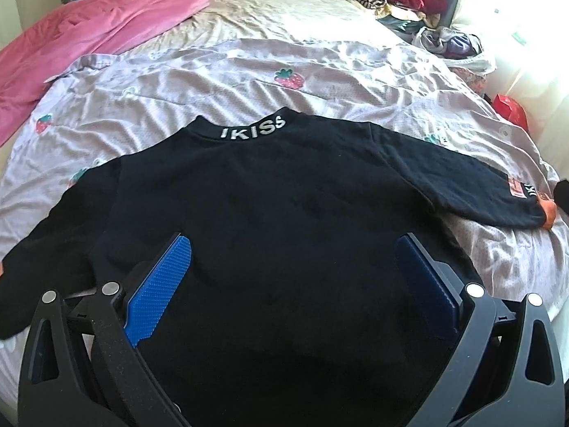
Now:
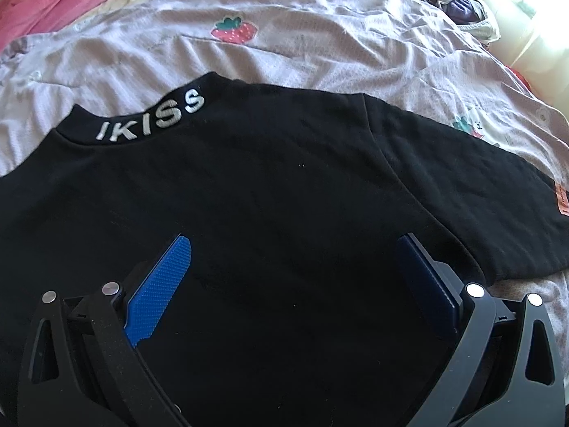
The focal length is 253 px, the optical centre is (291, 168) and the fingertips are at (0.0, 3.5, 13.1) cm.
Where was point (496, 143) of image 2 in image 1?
[456, 150]
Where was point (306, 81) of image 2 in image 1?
[337, 115]
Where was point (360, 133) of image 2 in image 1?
[367, 141]
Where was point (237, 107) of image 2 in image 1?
[303, 126]
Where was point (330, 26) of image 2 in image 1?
[350, 79]
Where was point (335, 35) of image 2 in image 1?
[353, 85]
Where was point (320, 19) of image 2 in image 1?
[343, 74]
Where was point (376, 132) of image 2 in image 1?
[376, 141]
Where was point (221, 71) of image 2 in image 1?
[288, 106]
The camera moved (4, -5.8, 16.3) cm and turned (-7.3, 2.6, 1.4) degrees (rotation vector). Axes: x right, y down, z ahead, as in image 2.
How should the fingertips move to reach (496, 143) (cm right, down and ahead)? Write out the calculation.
In image 1: (456, 150)
Lens distortion: too large to triangulate
Depth by eye ≈ 20.9 cm
Right of the camera ≈ 22.6 cm
Down from the camera ≈ -2.7 cm
From the fingertips = (right, down, depth) − fingertips = (22.6, -2.7, 20.9) − (0.0, 3.5, 13.1) = (22.6, -6.2, 7.8) cm
Would the fingertips close on that exact spot? no
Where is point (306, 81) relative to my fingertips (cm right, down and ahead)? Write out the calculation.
In image 1: (337, 115)
Lens distortion: too large to triangulate
Depth by eye ≈ 22.0 cm
Right of the camera ≈ 1.4 cm
Down from the camera ≈ -7.8 cm
From the fingertips = (right, down, depth) − fingertips = (1.4, -7.8, 22.0) − (0.0, 3.5, 13.1) = (1.4, -11.3, 8.9) cm
Would the fingertips close on that exact spot? no
